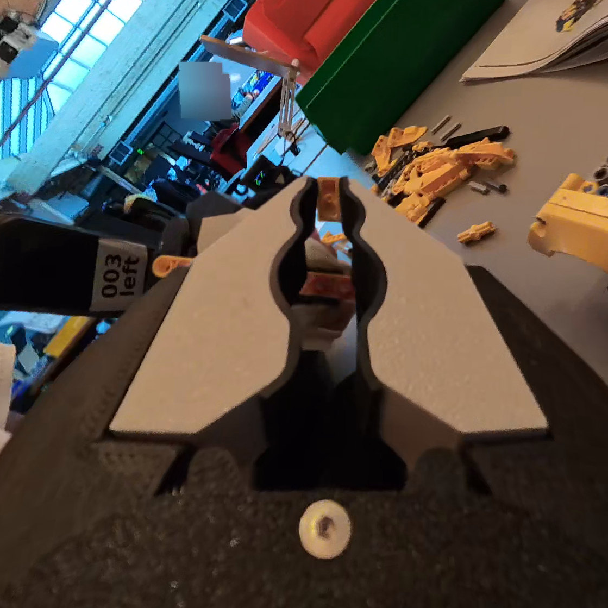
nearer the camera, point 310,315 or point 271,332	point 271,332
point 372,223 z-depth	0.107 meters
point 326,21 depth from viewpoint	0.930 meters
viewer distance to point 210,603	0.051 meters
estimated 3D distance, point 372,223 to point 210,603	0.079 meters
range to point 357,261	0.106 meters
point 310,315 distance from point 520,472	0.087 meters
